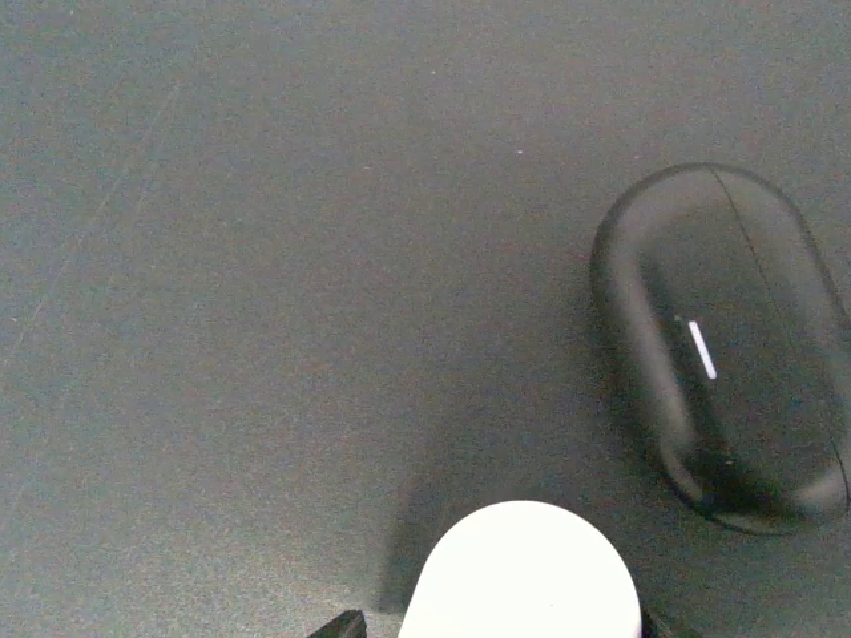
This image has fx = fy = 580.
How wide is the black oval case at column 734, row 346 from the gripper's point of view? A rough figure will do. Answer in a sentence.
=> It measures about 38 mm.
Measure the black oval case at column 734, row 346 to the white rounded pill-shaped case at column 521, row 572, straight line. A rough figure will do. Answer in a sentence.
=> My estimate is 50 mm.
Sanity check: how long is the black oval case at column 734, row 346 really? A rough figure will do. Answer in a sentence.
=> That's around 63 mm.
